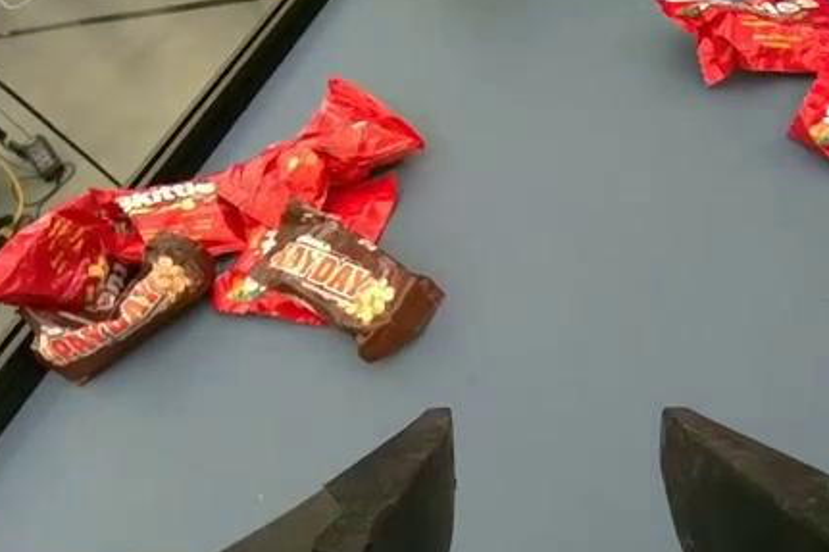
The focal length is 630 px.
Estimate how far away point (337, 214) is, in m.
0.29
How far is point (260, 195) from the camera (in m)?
0.29
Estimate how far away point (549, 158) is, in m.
0.28
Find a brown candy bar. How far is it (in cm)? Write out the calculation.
Pixel: (324, 264)
Opposite edges: (323, 315), (372, 244)
Size in pixels = √((372 − 323)² + (315 − 244)²) = 86 px
True size ≈ 3.4 cm
Distance = focal length × true size / size in pixels = 630 × 3.4 / 86 = 24.9 cm
